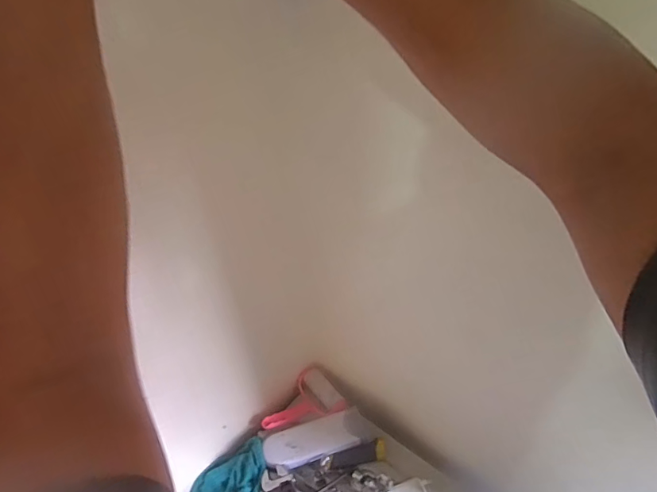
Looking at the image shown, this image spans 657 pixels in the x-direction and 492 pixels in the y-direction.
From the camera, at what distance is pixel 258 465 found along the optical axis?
32.67 inches

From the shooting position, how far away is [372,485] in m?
0.79

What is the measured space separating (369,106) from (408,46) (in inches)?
15.21

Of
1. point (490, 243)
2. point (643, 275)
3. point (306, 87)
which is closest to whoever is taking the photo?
point (643, 275)

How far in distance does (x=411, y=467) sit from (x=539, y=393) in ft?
0.98

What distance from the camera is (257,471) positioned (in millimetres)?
822

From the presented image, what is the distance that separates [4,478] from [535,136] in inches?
12.81

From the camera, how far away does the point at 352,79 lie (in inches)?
26.71

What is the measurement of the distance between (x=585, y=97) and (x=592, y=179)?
0.147 ft

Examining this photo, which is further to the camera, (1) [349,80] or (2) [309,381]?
(2) [309,381]

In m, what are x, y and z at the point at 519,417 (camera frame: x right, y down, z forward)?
(0.338, 0.304, 0.788)

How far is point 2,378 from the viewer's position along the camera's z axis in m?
0.18

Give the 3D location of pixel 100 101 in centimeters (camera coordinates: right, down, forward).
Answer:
(-12.2, -7.7, 24.6)

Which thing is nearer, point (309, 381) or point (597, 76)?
point (597, 76)

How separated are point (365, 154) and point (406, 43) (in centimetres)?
42.7

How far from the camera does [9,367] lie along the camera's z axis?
0.604 ft

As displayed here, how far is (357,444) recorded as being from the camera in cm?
87.0

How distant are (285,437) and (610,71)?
0.81 metres

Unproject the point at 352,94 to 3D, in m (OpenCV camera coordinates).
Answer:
(0.034, -0.222, 0.690)

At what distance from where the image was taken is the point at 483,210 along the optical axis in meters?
0.72

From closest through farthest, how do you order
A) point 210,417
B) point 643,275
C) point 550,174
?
point 643,275 → point 550,174 → point 210,417

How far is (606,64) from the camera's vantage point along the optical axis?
0.26 m

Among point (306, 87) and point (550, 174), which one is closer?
point (550, 174)
